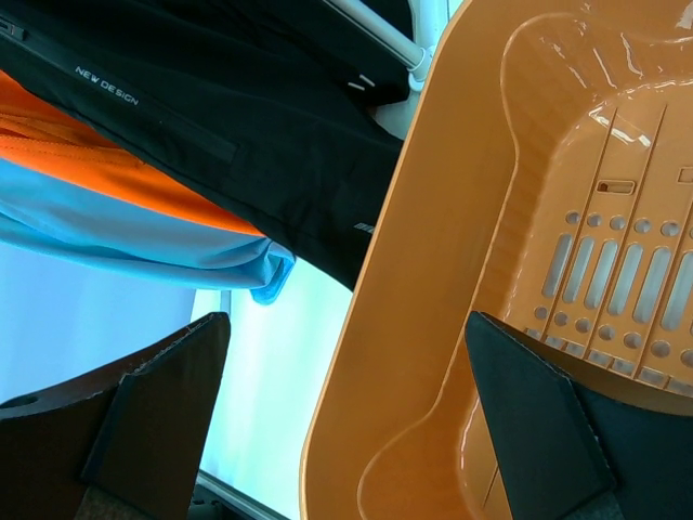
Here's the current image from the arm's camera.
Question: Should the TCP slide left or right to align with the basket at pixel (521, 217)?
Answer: Should be right.

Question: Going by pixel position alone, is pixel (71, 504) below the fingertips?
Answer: Yes.

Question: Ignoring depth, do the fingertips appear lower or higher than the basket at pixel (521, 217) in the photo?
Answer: The fingertips are lower in the photo.

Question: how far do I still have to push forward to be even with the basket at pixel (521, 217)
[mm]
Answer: The basket at pixel (521, 217) is 164 mm ahead.

